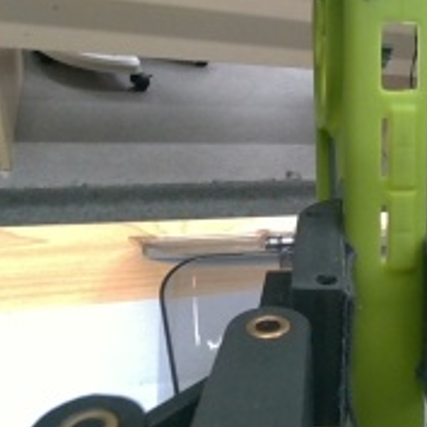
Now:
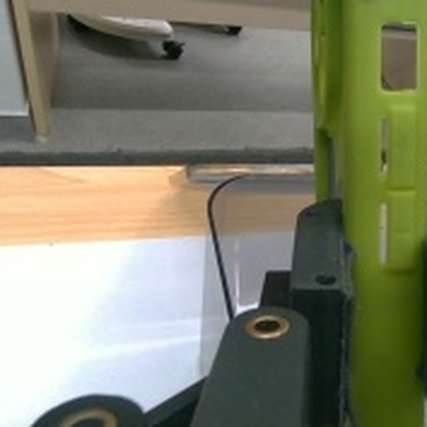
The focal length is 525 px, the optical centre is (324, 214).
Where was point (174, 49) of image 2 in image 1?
[142, 81]
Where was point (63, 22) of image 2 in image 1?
[29, 56]
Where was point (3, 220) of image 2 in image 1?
out of view
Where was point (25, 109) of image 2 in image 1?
out of view
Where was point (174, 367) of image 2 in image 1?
out of view
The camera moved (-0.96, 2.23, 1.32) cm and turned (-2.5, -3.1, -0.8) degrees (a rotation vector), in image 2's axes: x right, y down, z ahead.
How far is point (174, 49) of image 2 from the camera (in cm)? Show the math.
Same point in image 1: (142, 81)
Lens distortion: small
With the camera's turn undone = (142, 81) rotated by (2.5, 3.1, 0.8) degrees = (173, 56)
Disparity in y = 56 − 49 = 7 px, too small to triangulate
Depth by eye ≈ 177.1 cm
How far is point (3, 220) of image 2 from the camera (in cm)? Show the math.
Same point in image 1: out of view, so can't triangulate
Depth by eye ≈ 31.8 cm
